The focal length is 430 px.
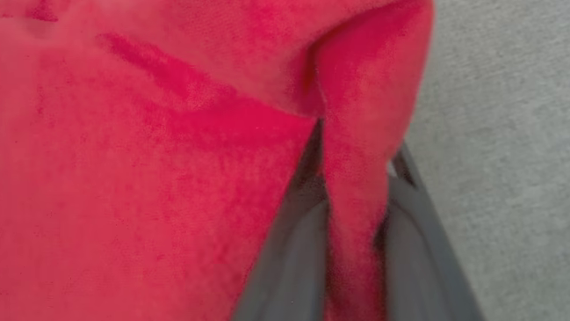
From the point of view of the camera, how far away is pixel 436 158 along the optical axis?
164mm

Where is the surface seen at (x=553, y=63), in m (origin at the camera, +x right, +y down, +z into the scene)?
(0.111, -0.039, 0.160)

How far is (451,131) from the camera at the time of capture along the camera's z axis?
0.539 feet

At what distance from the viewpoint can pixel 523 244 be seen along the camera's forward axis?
15.7cm

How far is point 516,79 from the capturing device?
16.2cm

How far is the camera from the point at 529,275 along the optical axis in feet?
0.513

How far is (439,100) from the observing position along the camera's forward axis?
0.166 m

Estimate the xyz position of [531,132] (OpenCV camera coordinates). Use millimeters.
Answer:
(98, -10, 160)

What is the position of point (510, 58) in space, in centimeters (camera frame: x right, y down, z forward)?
(9.3, -4.2, 16.3)

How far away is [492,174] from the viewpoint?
16.1 centimetres

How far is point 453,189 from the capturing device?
162mm

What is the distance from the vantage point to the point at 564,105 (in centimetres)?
15.8
